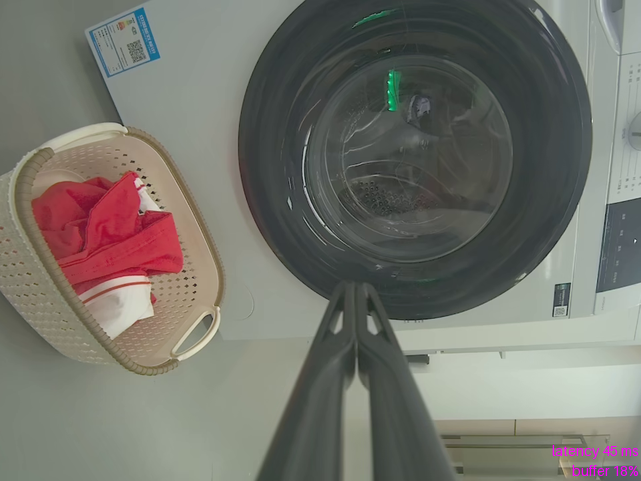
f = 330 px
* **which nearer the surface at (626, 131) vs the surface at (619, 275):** surface at (626, 131)
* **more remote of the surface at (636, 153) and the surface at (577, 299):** surface at (577, 299)
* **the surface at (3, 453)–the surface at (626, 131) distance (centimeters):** 78.3
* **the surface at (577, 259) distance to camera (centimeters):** 40.3
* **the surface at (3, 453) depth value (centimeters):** 37.6
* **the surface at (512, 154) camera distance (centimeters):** 38.0
